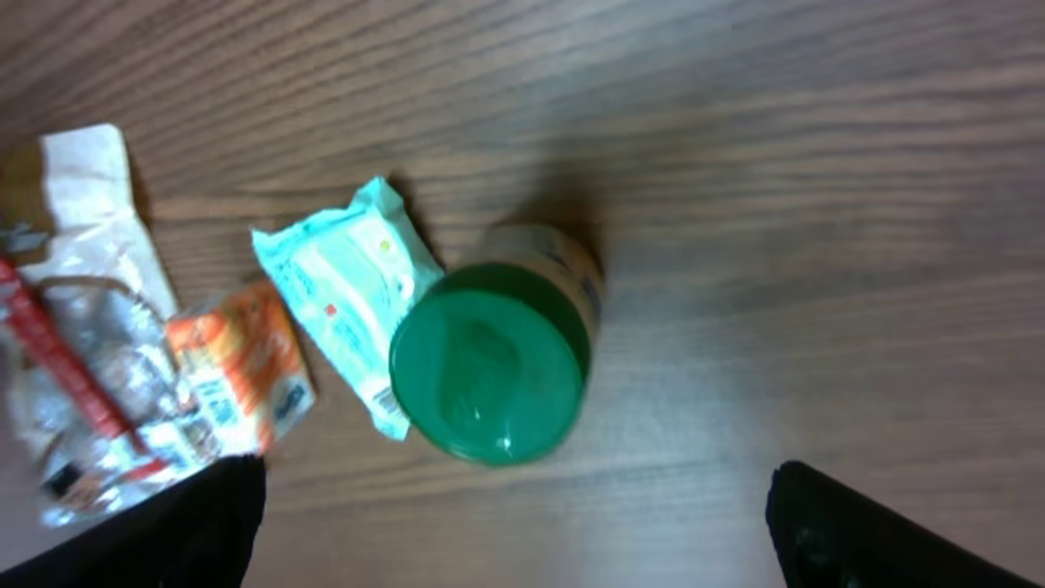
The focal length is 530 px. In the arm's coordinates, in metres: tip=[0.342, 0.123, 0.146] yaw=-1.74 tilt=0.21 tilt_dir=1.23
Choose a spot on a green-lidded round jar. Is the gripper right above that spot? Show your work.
Green-lidded round jar: at (495, 335)
Going straight down, the gripper lands at: (570, 307)
Error right in the picture: about -0.021 m
Error up in the picture: about -0.007 m
Picture right, in the arm's axes = (cos(yaw), sin(yaw)) = (cos(-1.74), sin(-1.74)) = (-0.168, -0.986)
Picture up, in the arm's axes = (-sin(yaw), cos(yaw)) = (0.986, -0.168)
Move = error right * picture right + error up * picture up = -0.021 * (-0.168, -0.986) + (-0.007) * (0.986, -0.168) = (-0.003, 0.022) m
Target = tip + move = (0.342, 0.123) + (-0.003, 0.022) = (0.339, 0.145) m
Distance to move = sqrt((-0.003)^2 + 0.022^2) = 0.022 m
Lined up (within 0.02 m)? 0.022 >= 0.02, so no
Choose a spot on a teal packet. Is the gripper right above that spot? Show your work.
Teal packet: at (350, 267)
Going straight down, the gripper lands at: (570, 307)
Error right in the picture: about -0.101 m
Error up in the picture: about -0.010 m, ignoring height (the point only appears above the landing spot because of the viewpoint)
Picture right, in the arm's axes = (cos(yaw), sin(yaw)) = (cos(-1.74), sin(-1.74)) = (-0.168, -0.986)
Picture up, in the arm's axes = (-sin(yaw), cos(yaw)) = (0.986, -0.168)
Move = error right * picture right + error up * picture up = -0.101 * (-0.168, -0.986) + (-0.010) * (0.986, -0.168) = (0.007, 0.101) m
Target = tip + move = (0.342, 0.123) + (0.007, 0.101) = (0.349, 0.224) m
Distance to move = sqrt(0.007^2 + 0.101^2) = 0.101 m
Lined up (within 0.02 m)? 0.101 >= 0.02, so no
